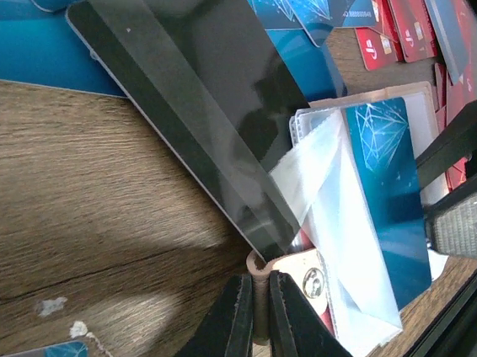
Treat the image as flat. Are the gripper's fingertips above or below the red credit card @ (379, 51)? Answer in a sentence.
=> In the image, the gripper's fingertips are below the red credit card @ (379, 51).
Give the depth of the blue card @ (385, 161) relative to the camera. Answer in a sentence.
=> The camera is separated from the blue card @ (385, 161) by 0.130 meters.
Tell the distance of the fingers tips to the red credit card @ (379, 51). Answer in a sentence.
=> The red credit card @ (379, 51) sits 0.144 meters from the gripper's fingertips.
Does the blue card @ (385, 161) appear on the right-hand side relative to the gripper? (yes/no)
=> yes
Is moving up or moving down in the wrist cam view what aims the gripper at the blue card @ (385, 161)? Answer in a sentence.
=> Seen from the hand camera, aiming at the blue card @ (385, 161) calls for a shift up.
